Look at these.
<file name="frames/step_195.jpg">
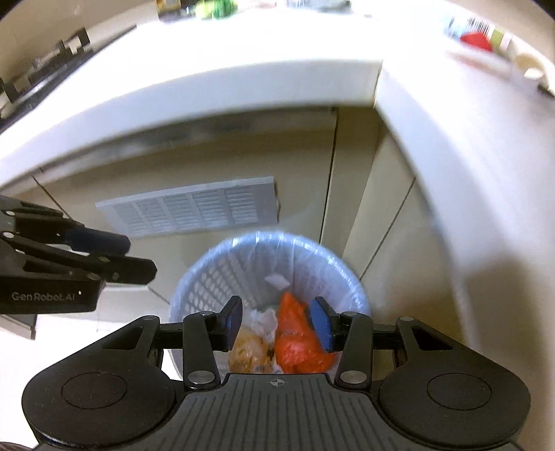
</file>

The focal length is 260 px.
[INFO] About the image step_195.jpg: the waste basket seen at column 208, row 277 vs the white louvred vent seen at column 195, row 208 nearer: white louvred vent
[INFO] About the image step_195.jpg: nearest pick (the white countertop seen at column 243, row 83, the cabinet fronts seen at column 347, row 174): white countertop
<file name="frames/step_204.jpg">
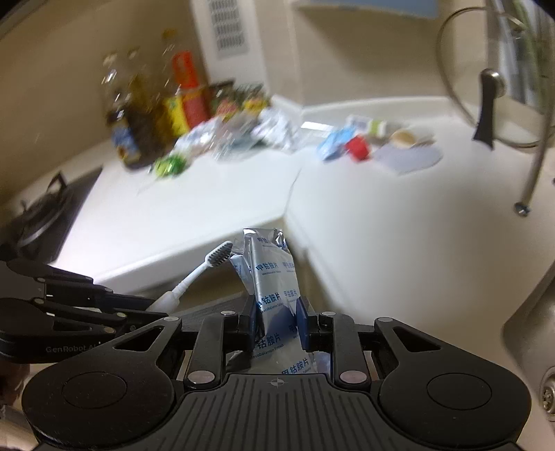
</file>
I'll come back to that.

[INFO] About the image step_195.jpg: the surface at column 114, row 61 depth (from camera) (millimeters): 197
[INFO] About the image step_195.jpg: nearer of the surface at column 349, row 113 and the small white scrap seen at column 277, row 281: surface at column 349, row 113
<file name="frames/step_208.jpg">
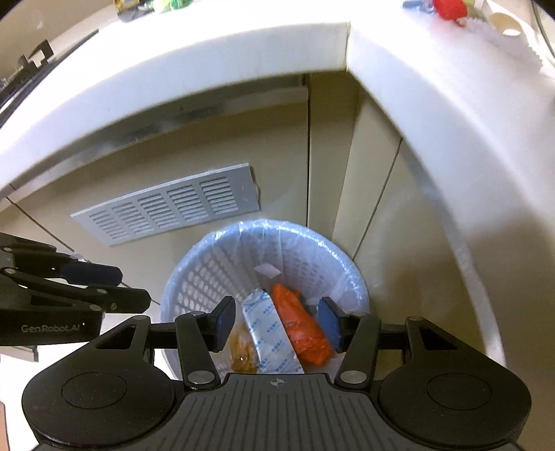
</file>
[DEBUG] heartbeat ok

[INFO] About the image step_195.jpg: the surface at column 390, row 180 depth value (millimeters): 209
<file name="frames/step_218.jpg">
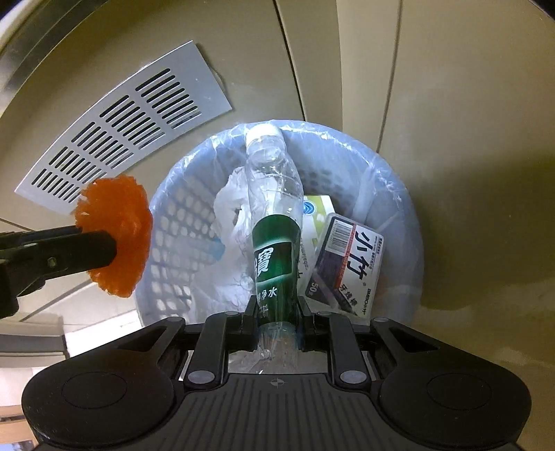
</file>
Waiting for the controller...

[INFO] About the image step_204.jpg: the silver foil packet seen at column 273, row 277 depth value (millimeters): 143
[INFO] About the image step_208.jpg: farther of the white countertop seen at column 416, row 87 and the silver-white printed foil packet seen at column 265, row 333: silver-white printed foil packet
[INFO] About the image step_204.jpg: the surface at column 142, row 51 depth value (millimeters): 465
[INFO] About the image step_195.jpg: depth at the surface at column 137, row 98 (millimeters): 146
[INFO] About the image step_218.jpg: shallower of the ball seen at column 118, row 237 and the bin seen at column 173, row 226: ball
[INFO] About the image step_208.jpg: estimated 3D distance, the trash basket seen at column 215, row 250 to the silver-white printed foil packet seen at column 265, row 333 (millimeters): 134
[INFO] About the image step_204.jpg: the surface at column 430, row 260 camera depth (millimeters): 223
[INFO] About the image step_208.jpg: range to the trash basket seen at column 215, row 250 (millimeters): 332
